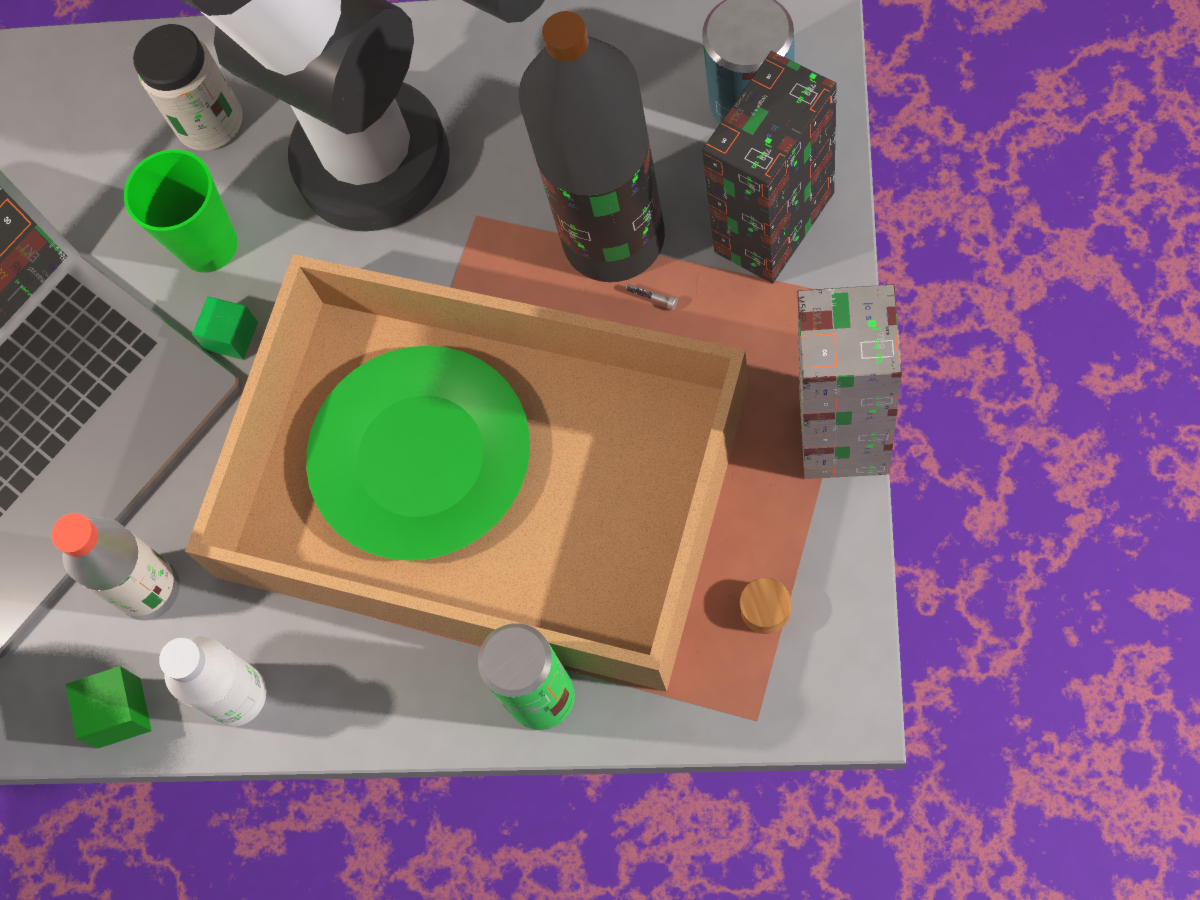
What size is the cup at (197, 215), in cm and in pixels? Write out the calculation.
True size ≈ 11.0 cm
Endpoints: (138, 164), (236, 249)
Size in pixels = √((236 − 138)² + (249 − 164)²) = 130 px
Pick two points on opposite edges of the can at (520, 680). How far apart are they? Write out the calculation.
True size ≈ 5.0 cm
Endpoints: (497, 696), (556, 657)
Size in pixels = √((556 − 497)² + (696 − 657)²) = 71 px
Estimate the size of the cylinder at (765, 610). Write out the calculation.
True size ≈ 4.3 cm
Endpoints: (765, 578), (765, 633)
Size in pixels = 633 − 578 = 55 px
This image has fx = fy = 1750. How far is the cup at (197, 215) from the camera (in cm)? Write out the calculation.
Distance = focal length × true size ÷ size in pixels = 1750 × 11.0 ÷ 130 = 148.1 cm
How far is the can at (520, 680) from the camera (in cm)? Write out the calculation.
Distance = focal length × true size ÷ size in pixels = 1750 × 5.0 ÷ 71 = 123.2 cm
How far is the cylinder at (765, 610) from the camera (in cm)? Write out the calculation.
Distance = focal length × true size ÷ size in pixels = 1750 × 4.3 ÷ 55 = 136.8 cm
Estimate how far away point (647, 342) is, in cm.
137.0
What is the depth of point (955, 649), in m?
2.257
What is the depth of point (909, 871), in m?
2.171
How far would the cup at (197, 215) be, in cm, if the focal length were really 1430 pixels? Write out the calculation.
Distance = focal length × true size ÷ size in pixels = 1430 × 11.0 ÷ 130 = 121.0 cm
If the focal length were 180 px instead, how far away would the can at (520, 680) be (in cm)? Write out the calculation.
Distance = focal length × true size ÷ size in pixels = 180 × 5.0 ÷ 71 = 12.7 cm
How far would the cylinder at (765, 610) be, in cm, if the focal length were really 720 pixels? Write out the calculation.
Distance = focal length × true size ÷ size in pixels = 720 × 4.3 ÷ 55 = 56.3 cm
